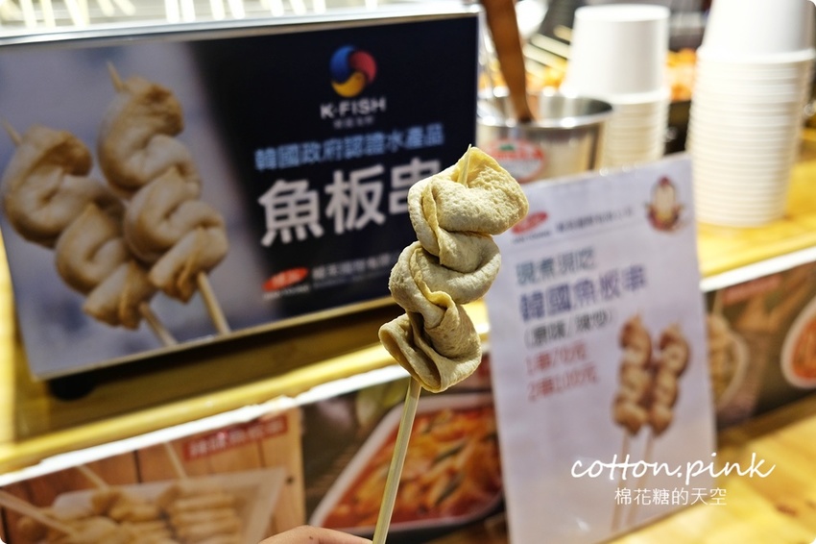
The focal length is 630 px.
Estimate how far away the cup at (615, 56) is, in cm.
64.9
